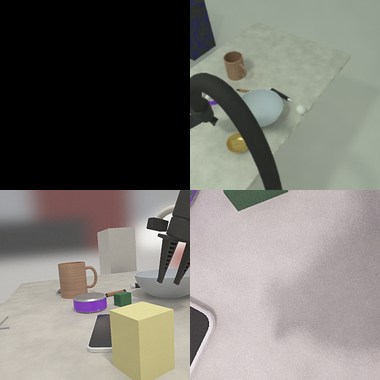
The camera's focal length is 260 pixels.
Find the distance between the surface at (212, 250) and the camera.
Roughly 19.1 cm.
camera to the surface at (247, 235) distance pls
Roughly 18.8 cm.
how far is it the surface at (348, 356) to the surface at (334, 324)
Roughly 2.2 cm.
